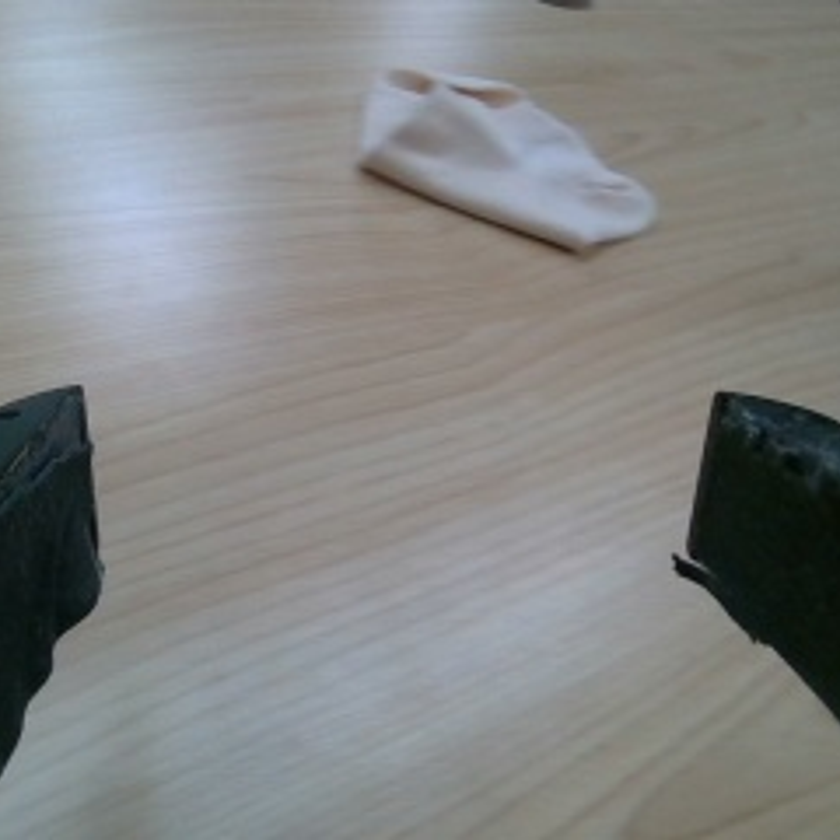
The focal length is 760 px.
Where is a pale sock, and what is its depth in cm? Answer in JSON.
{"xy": [460, 138], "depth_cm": 27.4}
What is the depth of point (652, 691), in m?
0.16
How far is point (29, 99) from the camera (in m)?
0.29
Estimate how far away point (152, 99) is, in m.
0.30
